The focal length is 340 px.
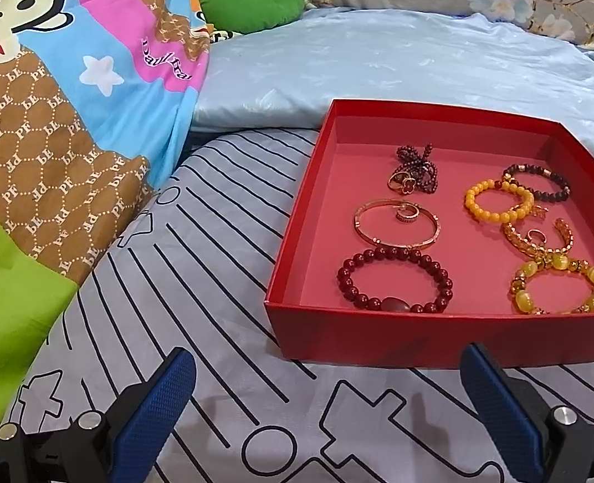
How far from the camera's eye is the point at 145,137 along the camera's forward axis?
1.117ft

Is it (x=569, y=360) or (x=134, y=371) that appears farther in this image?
(x=134, y=371)

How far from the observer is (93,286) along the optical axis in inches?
8.79

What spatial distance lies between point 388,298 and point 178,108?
0.33 meters

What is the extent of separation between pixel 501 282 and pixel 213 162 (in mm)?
281

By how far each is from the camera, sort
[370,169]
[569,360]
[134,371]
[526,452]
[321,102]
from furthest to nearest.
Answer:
1. [321,102]
2. [370,169]
3. [134,371]
4. [569,360]
5. [526,452]

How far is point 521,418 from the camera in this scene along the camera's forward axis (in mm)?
61

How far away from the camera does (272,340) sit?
0.594 ft

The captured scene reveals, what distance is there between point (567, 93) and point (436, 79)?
241 mm

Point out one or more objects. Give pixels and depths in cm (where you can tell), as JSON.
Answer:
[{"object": "black bead bracelet", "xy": [541, 183]}, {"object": "orange bead bracelet", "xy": [498, 203]}, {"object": "dark red bead bracelet", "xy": [394, 281]}, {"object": "shallow red box", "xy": [469, 335]}, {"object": "light blue quilt", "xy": [436, 61], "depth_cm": 45.1}, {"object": "yellow stone bracelet", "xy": [558, 285]}]

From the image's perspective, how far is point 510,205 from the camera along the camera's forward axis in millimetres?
239

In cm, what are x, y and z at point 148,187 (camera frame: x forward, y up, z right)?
(32.9, 5.6, -15.5)

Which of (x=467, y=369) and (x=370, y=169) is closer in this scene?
(x=467, y=369)

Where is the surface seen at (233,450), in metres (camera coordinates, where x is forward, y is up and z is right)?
(0.137, -0.098, -0.032)

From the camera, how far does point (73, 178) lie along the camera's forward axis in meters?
0.29

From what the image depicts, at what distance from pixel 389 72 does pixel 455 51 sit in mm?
232

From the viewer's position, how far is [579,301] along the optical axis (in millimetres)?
163

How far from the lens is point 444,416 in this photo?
136mm
